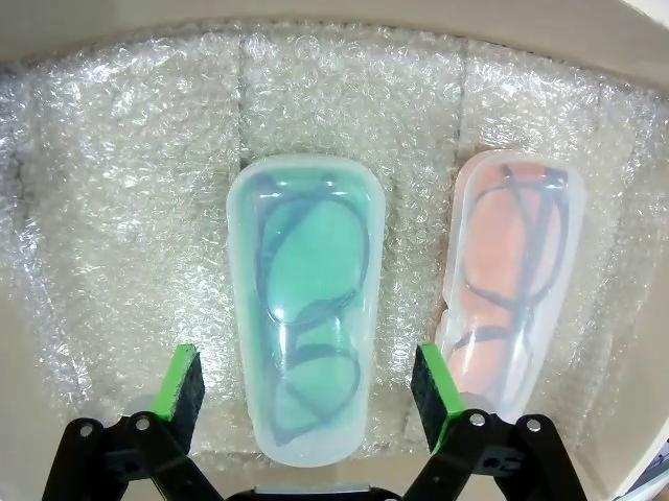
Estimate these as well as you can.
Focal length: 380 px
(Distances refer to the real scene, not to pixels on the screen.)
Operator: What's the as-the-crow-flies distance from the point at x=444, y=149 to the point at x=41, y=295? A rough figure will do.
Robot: 209 millimetres.
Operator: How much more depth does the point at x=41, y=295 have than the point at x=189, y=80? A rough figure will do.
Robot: 24 millimetres.
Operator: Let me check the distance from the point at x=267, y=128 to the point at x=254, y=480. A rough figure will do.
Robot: 199 millimetres.
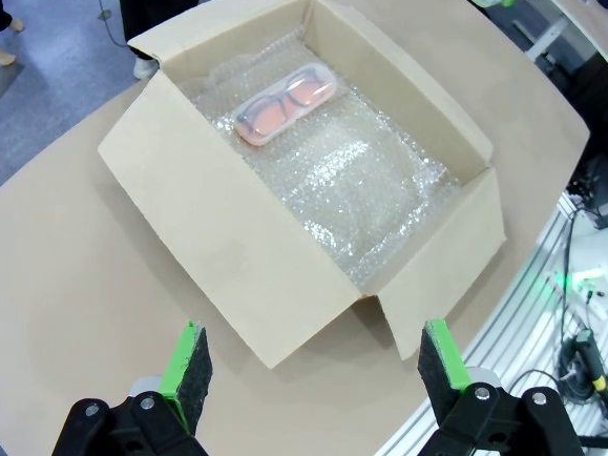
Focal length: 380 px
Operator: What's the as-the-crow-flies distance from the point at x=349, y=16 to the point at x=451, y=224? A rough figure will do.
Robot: 340 millimetres.
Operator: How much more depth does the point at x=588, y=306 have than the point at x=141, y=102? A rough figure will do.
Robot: 295 millimetres.
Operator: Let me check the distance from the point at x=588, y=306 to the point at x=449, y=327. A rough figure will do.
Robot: 511 millimetres.
